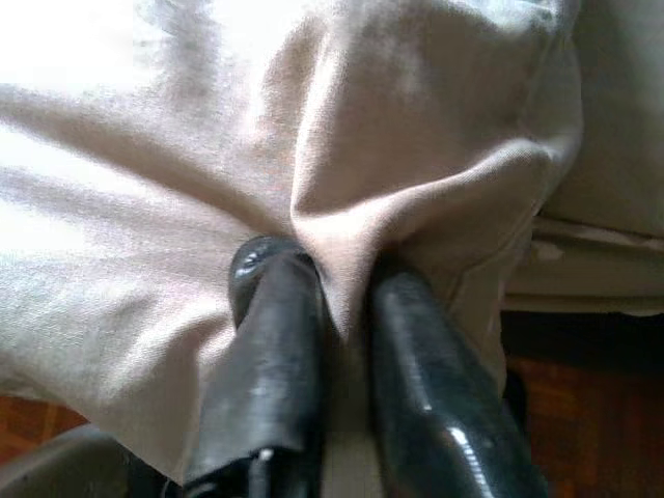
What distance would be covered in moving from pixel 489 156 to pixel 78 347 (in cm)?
10.7

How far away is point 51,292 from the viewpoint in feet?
0.33

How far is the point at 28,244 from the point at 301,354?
8.8 cm

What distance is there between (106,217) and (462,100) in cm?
9.3

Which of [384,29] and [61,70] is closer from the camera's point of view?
[384,29]

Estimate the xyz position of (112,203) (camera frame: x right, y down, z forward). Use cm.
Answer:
(-5.6, -1.1, 10.6)

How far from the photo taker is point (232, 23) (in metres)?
0.10

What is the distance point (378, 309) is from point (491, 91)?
0.199 feet

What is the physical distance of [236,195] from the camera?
9.9 centimetres

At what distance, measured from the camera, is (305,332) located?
62 millimetres

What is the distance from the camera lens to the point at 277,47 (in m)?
0.09

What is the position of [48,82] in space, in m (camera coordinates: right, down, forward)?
(-0.072, -0.043, 0.105)

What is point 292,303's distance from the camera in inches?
2.65

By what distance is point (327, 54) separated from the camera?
0.264 feet

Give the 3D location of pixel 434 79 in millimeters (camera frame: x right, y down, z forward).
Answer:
(22, -36, 88)

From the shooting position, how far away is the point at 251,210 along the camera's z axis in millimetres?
98

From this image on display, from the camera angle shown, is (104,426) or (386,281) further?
(104,426)

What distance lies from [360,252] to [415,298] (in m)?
0.01

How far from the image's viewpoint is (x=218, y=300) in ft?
0.33

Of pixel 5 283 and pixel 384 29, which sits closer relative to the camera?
pixel 384 29

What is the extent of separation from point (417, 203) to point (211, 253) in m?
0.05
